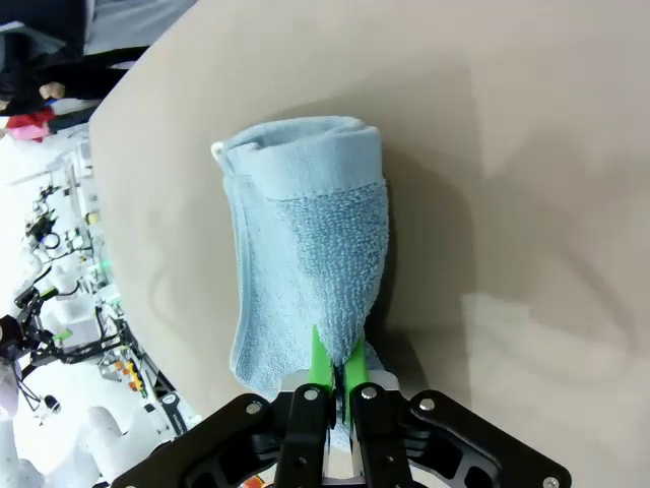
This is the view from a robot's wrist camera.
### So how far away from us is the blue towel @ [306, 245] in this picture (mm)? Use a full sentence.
The camera sees the blue towel @ [306, 245] at a depth of 137 mm.

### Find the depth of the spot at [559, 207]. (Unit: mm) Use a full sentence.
The depth of the spot at [559, 207] is 122 mm.

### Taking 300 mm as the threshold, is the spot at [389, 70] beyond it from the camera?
no

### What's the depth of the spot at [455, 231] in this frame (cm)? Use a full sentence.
The camera sees the spot at [455, 231] at a depth of 16.0 cm.

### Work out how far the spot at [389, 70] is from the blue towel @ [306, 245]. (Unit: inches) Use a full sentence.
A string stretched from the spot at [389, 70] to the blue towel @ [306, 245] would measure 3.7 in.

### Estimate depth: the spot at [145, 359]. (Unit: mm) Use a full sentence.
In this image, the depth of the spot at [145, 359] is roughly 1932 mm.

